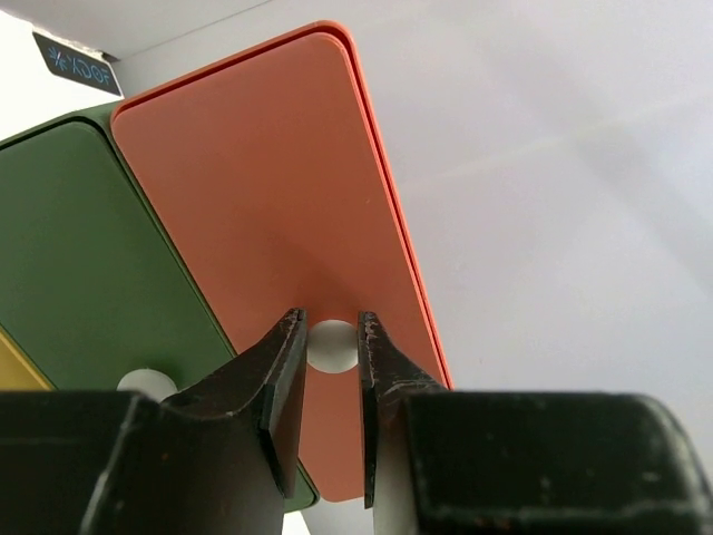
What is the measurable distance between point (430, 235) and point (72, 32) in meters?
0.43

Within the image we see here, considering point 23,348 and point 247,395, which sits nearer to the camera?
point 247,395

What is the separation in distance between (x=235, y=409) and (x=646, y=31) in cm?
60.9

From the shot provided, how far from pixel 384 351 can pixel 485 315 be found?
1.611 ft

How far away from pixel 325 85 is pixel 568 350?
55.8 centimetres

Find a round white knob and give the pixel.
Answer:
[332, 343]

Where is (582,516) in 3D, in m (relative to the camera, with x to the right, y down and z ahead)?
(0.015, 0.016, 0.028)

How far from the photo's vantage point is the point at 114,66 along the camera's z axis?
0.51m

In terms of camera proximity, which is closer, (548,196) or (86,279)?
(86,279)

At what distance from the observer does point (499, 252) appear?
0.54 meters

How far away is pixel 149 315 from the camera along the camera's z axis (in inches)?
6.09

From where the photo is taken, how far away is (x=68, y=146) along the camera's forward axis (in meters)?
0.13

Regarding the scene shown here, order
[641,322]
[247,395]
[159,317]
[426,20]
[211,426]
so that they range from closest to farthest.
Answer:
[211,426] → [247,395] → [159,317] → [426,20] → [641,322]

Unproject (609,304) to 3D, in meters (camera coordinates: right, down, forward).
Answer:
(0.332, 0.042, 0.550)

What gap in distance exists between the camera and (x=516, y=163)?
20.48 inches

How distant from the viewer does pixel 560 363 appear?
573 millimetres

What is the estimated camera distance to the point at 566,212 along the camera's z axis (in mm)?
529

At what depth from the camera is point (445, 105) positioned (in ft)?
1.67
